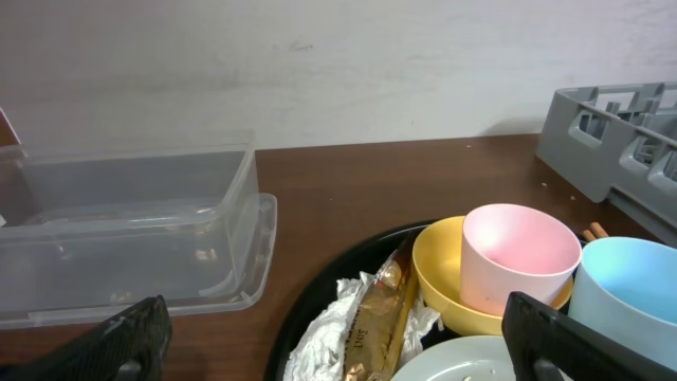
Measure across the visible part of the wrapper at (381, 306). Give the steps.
Physical span ≈ 3.9 cm
Edge pixels: (360, 301), (408, 314)
Span in the image = √((408 - 360)² + (314 - 301)²) = 50 px
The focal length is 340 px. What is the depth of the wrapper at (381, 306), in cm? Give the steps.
Distance = focal length · physical span / span in the image = 340 · 3.9 / 50 = 26.5 cm
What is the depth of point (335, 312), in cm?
27.4
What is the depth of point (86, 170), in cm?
42.9
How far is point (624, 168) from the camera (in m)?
0.384
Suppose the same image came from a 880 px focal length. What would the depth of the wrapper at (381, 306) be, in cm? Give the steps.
Distance = focal length · physical span / span in the image = 880 · 3.9 / 50 = 68.6 cm
